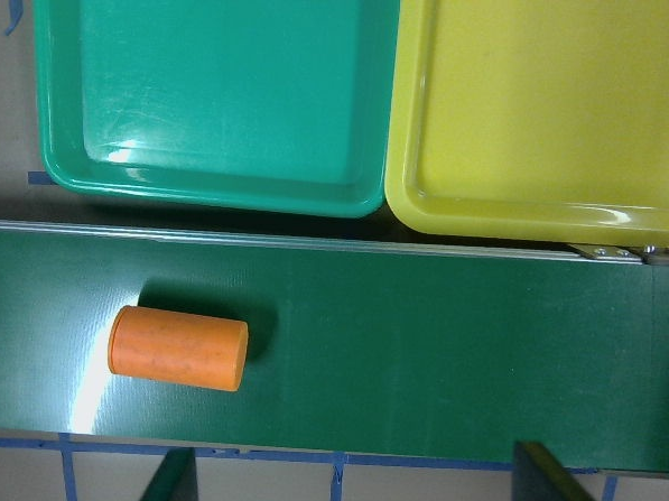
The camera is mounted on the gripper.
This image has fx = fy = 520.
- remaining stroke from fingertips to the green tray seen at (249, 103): 0.23 metres
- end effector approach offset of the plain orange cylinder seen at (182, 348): 0.16 metres
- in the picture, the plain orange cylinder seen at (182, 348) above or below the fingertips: above
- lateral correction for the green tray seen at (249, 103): left
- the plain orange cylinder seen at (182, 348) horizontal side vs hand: left
